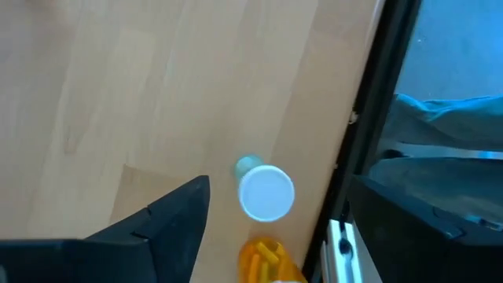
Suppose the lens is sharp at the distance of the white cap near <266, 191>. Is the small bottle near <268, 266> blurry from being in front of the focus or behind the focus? behind the focus
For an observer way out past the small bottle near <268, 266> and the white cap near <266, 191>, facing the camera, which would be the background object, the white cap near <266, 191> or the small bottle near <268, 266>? the white cap
